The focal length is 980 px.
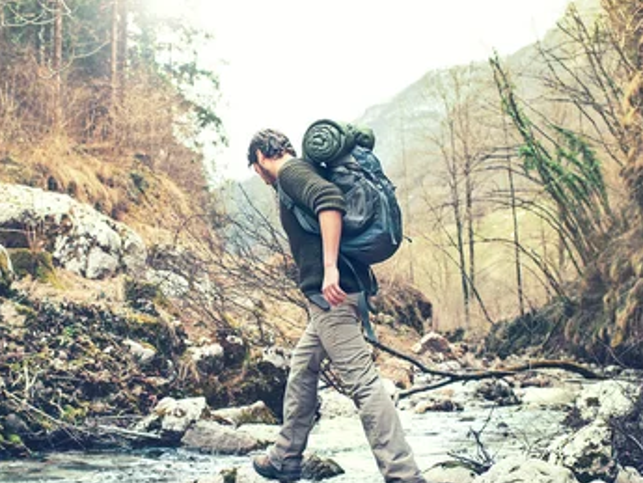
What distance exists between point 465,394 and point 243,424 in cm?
496

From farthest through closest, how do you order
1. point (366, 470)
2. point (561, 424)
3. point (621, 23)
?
point (621, 23) > point (561, 424) > point (366, 470)

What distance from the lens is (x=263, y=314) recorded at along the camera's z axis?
1259cm

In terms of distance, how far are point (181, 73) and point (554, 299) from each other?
64.3 ft

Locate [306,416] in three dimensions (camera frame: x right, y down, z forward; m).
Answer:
(-0.09, 1.04, 5.82)

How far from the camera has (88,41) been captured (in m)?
31.8

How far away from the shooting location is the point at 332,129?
5547mm

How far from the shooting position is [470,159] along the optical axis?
20623mm

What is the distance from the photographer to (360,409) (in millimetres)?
5463

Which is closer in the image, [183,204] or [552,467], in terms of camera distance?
[552,467]

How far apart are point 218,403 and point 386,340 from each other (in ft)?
33.2

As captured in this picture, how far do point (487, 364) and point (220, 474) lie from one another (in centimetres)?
1382

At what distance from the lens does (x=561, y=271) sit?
22971 mm

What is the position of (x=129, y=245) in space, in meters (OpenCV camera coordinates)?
(-3.42, 0.06, 17.37)

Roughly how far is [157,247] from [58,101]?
20.5 feet

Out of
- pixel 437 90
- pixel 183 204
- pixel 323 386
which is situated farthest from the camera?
pixel 437 90

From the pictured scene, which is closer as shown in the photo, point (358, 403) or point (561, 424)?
point (358, 403)

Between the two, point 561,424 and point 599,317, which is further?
point 599,317

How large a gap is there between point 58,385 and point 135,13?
27.5 m

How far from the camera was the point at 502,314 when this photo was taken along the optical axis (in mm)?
30881

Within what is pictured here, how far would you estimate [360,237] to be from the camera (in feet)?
17.7

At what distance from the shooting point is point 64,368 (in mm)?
10458

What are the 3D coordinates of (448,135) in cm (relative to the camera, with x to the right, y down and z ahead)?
(460, -387, 3649)
